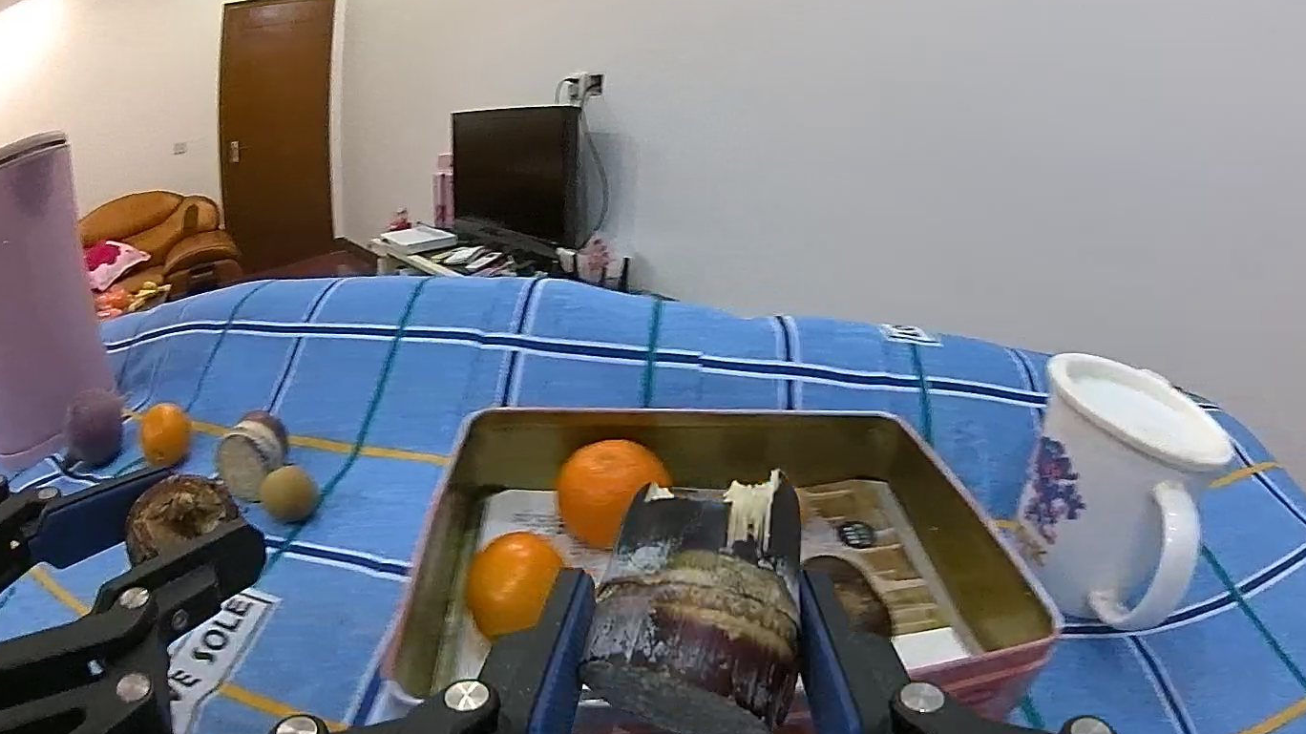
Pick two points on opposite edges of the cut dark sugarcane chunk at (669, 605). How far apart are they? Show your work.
Real size ≈ 3.5 cm
Endpoints: (596, 604), (797, 609)
Size in pixels = √((797 − 596)² + (609 − 604)²) = 201 px
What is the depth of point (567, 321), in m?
0.330
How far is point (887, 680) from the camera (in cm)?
8.1
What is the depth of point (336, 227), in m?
3.701
